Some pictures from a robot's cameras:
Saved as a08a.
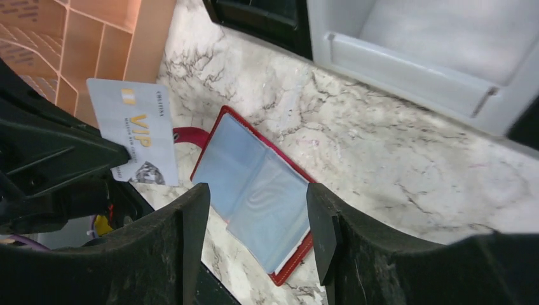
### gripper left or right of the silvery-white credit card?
Right.

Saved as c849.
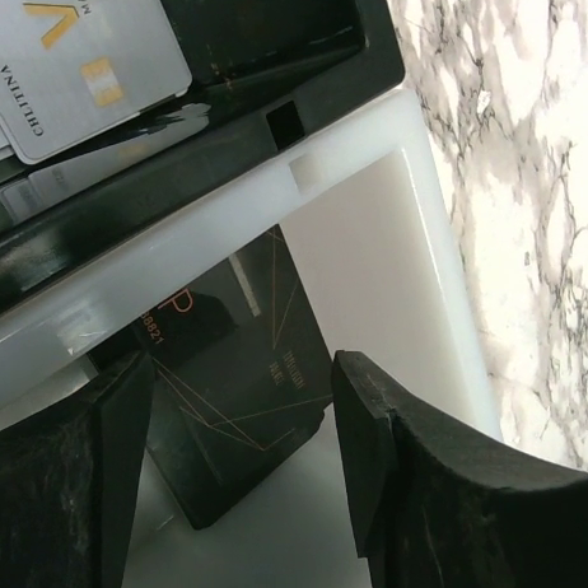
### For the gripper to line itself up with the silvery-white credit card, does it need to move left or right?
Left.

